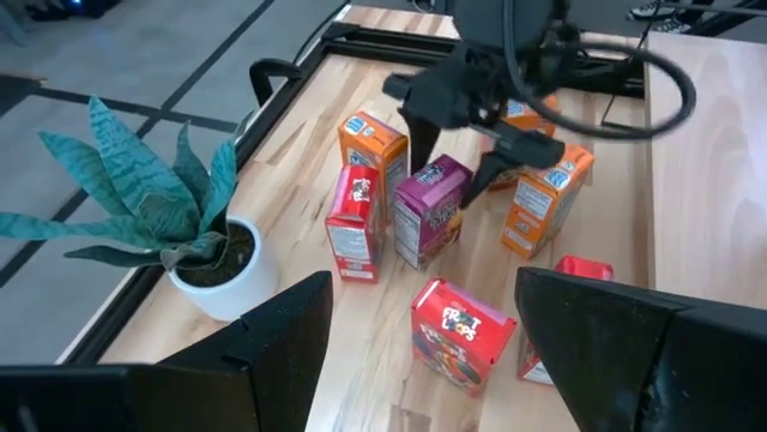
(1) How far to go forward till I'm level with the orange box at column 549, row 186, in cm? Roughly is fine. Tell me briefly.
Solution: Still 27 cm.
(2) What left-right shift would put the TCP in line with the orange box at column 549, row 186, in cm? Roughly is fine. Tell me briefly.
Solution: About 15 cm right.
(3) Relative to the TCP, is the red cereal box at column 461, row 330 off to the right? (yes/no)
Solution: Yes
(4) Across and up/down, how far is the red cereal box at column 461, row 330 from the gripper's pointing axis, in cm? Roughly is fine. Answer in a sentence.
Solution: The gripper should go 5 cm right and 13 cm down.
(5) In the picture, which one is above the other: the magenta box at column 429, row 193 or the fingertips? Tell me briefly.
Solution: In the picture, the magenta box at column 429, row 193 is above the fingertips.
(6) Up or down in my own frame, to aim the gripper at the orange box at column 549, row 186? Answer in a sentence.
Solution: In the tool frame, the vertical direction toward the orange box at column 549, row 186 is down.
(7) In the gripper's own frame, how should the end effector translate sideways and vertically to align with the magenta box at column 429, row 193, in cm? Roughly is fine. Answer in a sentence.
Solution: Aligning the claw with the magenta box at column 429, row 193 in the gripper frame takes 3 cm right and 5 cm down.
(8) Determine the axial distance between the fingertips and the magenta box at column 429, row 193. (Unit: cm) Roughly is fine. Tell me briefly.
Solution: The magenta box at column 429, row 193: 27 cm.
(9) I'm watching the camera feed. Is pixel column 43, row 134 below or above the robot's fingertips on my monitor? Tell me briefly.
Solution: Pixel column 43, row 134 appears above the robot's fingertips in the photo.
